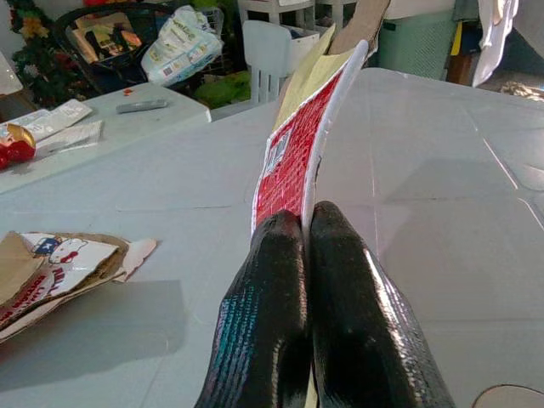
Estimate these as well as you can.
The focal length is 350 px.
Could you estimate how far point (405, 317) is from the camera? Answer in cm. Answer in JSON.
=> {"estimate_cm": 6}
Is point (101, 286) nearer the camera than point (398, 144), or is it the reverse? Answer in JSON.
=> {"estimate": "point (101, 286)"}
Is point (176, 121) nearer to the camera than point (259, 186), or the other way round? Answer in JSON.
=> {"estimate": "point (259, 186)"}
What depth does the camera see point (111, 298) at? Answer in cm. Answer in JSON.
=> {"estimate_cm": 19}
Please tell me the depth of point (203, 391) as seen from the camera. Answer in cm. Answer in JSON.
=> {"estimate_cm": 6}
